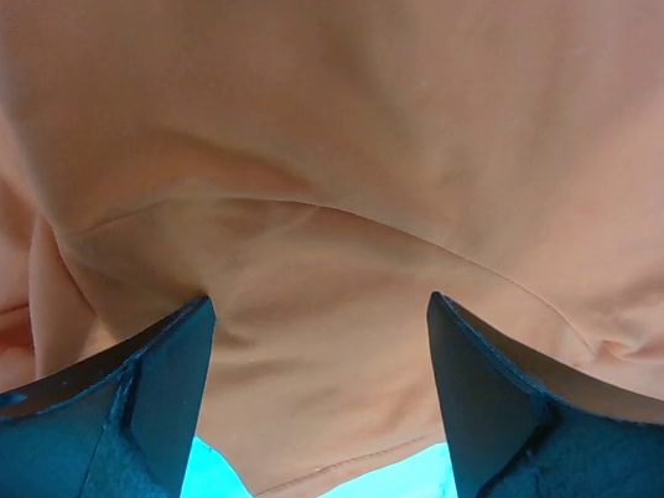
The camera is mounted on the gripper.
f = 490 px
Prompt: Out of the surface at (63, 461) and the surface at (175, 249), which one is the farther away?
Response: The surface at (175, 249).

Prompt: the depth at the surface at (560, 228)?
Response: About 6.9 in.

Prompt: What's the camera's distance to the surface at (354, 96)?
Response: About 4.7 in.

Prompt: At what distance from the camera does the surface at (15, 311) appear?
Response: About 4.9 in.

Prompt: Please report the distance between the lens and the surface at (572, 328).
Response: About 8.1 in.

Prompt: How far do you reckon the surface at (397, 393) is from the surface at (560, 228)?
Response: About 3.9 in.

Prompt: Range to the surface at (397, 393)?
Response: About 8.5 in.

